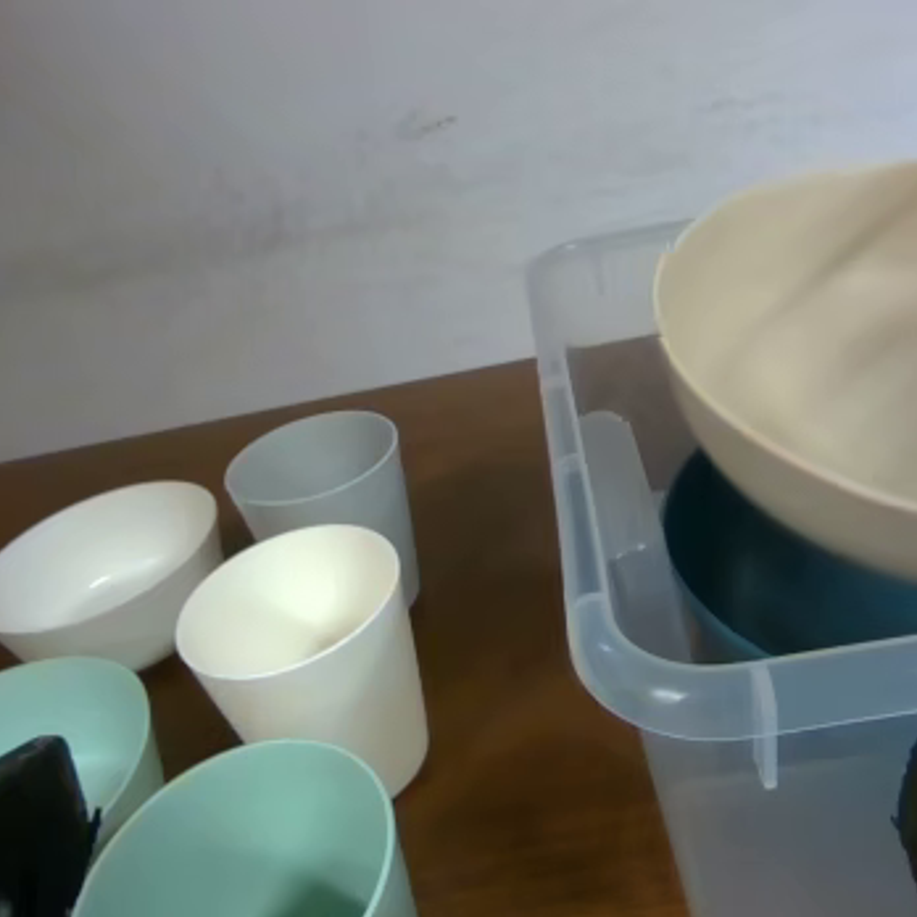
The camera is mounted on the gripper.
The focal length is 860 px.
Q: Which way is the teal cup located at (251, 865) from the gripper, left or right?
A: left
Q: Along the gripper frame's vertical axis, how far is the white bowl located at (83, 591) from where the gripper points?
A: down: 18 centimeters
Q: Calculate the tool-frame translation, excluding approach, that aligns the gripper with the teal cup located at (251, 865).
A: left: 7 centimeters, then down: 13 centimeters
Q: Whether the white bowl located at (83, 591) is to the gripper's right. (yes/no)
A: no
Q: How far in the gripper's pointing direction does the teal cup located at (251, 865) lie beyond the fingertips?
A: ~9 centimeters
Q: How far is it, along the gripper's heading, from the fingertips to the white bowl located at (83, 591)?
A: ~31 centimeters
